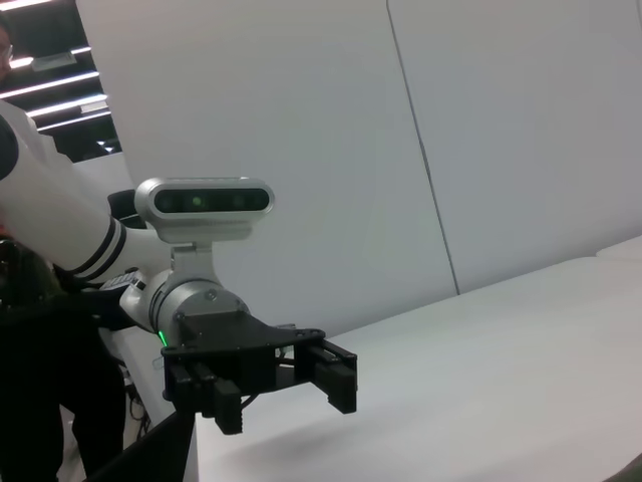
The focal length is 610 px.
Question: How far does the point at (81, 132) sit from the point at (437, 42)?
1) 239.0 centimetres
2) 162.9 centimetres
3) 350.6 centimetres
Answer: 3

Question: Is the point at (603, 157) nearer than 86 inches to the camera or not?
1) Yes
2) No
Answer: 1

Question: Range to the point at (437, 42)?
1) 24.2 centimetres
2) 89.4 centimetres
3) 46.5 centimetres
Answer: 2

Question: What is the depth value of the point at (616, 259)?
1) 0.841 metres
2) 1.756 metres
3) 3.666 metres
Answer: 1

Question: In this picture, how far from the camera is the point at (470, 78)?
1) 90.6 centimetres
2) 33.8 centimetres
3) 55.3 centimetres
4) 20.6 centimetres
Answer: 1

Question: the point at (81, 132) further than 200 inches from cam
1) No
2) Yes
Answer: 1

